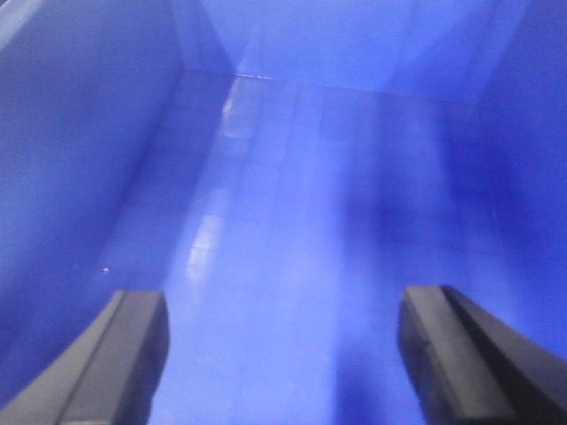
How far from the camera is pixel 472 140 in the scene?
1.411 feet

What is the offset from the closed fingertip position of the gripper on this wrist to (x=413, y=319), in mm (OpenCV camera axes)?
(37, 5, 7)

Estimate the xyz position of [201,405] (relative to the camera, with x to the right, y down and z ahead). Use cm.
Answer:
(-5.0, 12.7, 27.1)

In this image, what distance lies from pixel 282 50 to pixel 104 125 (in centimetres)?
20.2

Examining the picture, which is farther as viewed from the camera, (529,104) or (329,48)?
(329,48)

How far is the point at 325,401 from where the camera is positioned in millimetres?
276

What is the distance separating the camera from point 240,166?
0.397 metres

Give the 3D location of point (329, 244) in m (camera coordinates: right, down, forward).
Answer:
(0.037, 0.036, 0.349)

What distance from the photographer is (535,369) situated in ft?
0.287

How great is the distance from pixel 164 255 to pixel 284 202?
10.8 centimetres

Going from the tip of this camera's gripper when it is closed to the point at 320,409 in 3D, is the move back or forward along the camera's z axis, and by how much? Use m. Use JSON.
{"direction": "forward", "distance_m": 0.153}

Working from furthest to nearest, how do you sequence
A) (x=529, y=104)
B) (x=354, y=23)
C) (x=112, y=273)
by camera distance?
(x=354, y=23), (x=529, y=104), (x=112, y=273)

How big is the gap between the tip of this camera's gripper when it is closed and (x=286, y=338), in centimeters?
19.1

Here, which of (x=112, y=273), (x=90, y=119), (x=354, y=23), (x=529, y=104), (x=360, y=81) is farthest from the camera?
(x=360, y=81)

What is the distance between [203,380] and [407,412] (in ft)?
0.424

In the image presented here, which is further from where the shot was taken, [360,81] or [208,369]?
[360,81]

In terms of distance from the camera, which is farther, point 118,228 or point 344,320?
point 118,228

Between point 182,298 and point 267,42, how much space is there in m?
0.266

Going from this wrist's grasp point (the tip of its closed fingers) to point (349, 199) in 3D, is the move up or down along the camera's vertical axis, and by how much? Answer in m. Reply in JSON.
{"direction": "up", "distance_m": 0.030}

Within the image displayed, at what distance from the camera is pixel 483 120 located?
1.431 feet

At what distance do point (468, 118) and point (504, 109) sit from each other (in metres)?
0.055

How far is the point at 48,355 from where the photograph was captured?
0.283 m

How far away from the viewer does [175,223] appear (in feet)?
1.166

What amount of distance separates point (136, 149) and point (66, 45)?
122 millimetres

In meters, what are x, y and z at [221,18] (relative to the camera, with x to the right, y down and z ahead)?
(-0.060, -0.175, 0.424)

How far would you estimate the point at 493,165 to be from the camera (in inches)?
15.64

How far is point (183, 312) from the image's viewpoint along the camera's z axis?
30.8 centimetres
